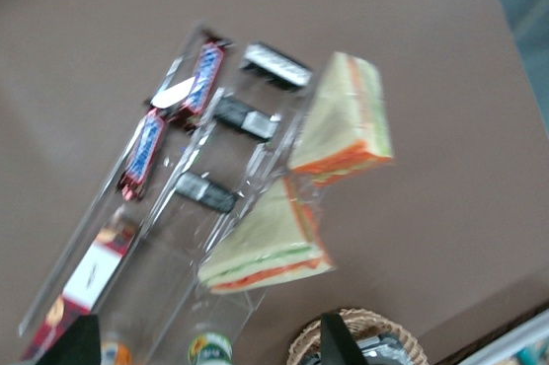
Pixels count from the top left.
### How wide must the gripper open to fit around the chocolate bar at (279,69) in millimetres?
My estimate is 35 millimetres.

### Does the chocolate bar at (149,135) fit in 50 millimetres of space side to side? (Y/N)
Y

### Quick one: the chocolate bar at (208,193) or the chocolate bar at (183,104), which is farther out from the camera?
The chocolate bar at (183,104), it's more distant.

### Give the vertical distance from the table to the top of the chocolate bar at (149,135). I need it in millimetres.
It reaches 46 millimetres.

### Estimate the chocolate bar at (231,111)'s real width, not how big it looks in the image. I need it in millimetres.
30 millimetres wide.

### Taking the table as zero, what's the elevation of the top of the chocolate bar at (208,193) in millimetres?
It reaches 140 millimetres.

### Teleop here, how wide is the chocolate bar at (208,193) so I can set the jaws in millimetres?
I'd say 28 millimetres.

